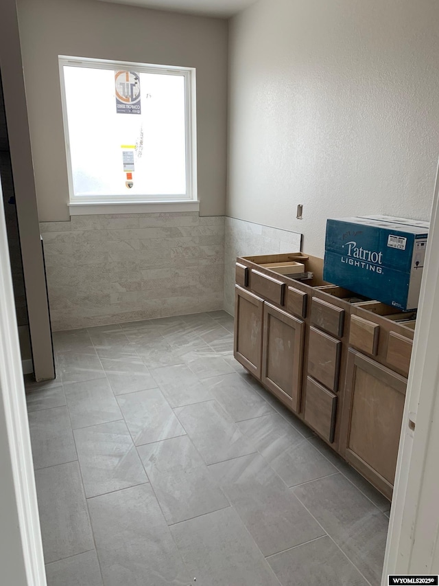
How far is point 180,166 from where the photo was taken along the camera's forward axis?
14.7 ft

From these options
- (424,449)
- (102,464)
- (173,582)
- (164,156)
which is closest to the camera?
(424,449)

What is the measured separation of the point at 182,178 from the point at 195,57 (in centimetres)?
110

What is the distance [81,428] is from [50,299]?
1.80 m

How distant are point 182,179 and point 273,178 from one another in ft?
3.91

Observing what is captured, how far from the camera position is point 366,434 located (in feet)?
6.84

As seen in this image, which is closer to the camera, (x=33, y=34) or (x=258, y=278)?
(x=258, y=278)

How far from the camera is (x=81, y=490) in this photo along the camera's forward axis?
2154mm

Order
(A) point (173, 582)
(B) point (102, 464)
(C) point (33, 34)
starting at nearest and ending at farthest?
(A) point (173, 582) → (B) point (102, 464) → (C) point (33, 34)

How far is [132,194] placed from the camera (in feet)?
14.1

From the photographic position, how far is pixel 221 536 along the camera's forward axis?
1.90 meters

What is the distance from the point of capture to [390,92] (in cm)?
242

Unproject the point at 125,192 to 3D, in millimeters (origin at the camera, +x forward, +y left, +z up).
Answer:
(4297, 907, 963)

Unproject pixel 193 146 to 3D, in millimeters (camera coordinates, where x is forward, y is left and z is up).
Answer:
(4426, 262, 1447)

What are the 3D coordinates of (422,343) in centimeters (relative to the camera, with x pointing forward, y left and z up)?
(96, -44, -11)

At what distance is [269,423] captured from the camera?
2.73 meters

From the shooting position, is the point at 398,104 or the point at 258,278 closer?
the point at 398,104

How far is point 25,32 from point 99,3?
2.16 feet

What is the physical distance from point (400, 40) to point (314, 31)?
0.85 metres

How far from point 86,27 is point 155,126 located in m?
0.97

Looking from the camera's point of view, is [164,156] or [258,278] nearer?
[258,278]

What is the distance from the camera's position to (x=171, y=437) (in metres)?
2.59

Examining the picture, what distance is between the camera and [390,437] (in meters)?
1.93
